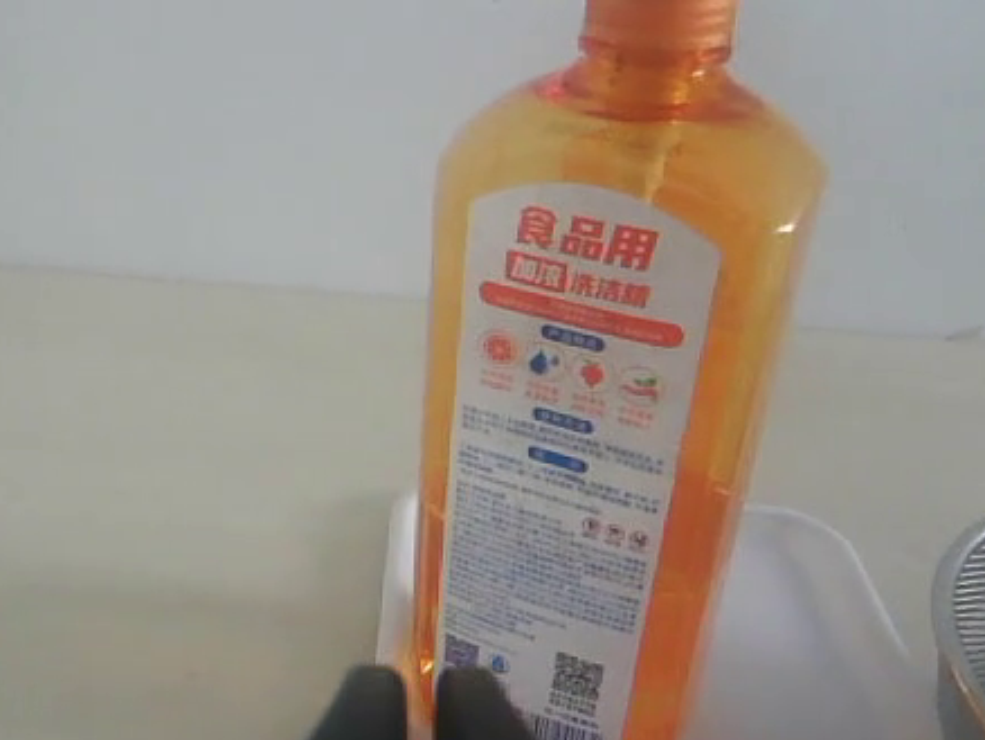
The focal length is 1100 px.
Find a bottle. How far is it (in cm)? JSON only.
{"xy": [626, 203], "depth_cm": 25.0}
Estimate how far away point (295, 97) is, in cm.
57.5
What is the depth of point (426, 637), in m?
0.342
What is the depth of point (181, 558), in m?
0.425
